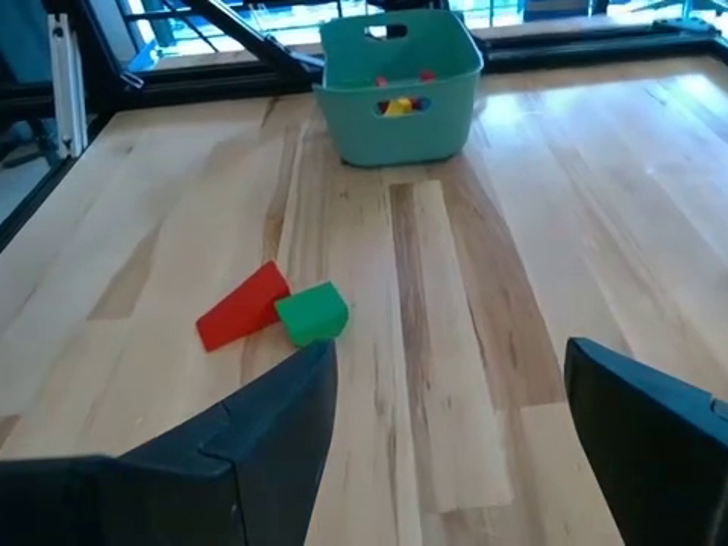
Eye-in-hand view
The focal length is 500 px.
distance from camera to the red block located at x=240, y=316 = 311 mm.
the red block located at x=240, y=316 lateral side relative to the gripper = Left.
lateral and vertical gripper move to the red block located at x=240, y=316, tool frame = 118 mm to the left, 78 mm down.
